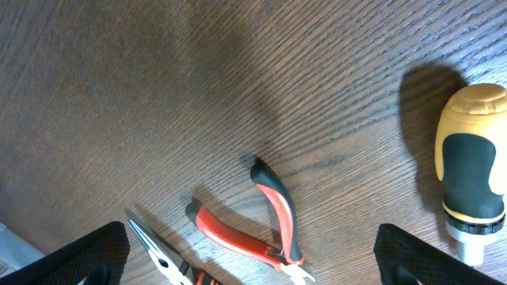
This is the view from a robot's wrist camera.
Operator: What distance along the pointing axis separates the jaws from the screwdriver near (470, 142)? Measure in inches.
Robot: Close to 1.0 inches.
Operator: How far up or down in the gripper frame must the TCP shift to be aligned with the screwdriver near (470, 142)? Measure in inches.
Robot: Shift 1.1 inches up.
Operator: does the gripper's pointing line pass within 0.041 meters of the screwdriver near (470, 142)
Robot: Nope.
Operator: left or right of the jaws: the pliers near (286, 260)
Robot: Right, judging by the image.
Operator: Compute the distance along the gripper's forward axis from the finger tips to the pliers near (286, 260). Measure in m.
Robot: 0.057 meters ahead.
